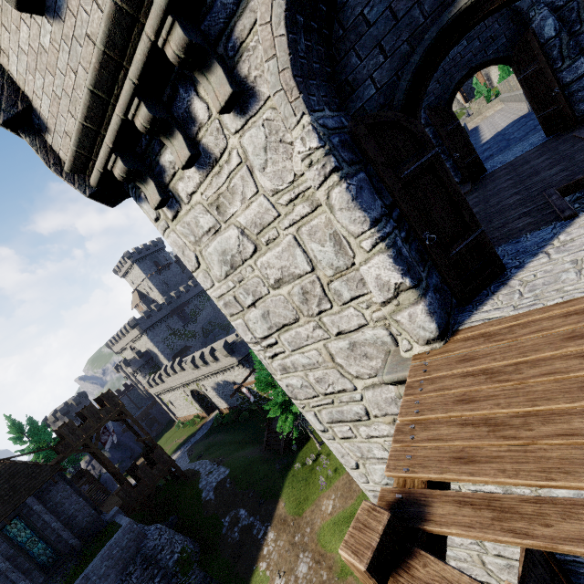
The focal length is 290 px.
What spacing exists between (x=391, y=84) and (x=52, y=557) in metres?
35.1

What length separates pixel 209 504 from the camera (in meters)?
26.9

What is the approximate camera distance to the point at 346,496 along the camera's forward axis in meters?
20.9

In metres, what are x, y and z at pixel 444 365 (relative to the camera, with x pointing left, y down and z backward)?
(-1.59, 0.76, -3.04)

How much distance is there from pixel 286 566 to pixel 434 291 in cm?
2498

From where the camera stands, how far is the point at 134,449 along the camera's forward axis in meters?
60.8

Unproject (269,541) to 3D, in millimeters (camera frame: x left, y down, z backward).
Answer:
(1686, 18816, -22016)

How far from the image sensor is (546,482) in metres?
1.70

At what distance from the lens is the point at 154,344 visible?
6556 cm

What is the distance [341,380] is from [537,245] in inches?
132

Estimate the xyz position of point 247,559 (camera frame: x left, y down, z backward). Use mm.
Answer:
(3278, 19834, -21625)

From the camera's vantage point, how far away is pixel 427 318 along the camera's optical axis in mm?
3307

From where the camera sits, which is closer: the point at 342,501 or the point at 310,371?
the point at 310,371

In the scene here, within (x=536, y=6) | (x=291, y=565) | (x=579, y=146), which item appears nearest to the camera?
(x=579, y=146)

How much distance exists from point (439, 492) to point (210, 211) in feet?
13.4

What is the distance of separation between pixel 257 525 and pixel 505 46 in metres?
31.0

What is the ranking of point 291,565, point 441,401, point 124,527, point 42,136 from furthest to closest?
1. point 124,527
2. point 291,565
3. point 42,136
4. point 441,401

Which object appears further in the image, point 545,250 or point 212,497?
point 212,497

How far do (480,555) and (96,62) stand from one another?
373 inches

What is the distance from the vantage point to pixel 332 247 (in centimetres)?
365

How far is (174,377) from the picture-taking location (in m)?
52.6

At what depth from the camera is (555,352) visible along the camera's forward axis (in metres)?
2.38
